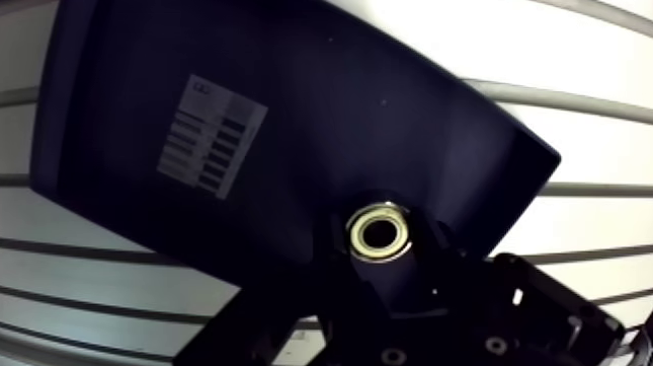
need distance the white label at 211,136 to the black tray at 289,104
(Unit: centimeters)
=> about 3.7 centimeters
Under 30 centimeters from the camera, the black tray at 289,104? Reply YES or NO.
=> YES
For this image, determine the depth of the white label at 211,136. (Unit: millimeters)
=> about 163 millimeters
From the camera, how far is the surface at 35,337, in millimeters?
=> about 248 millimeters
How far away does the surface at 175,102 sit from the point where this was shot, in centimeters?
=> about 15.5 centimeters
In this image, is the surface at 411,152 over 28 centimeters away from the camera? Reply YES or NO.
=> NO
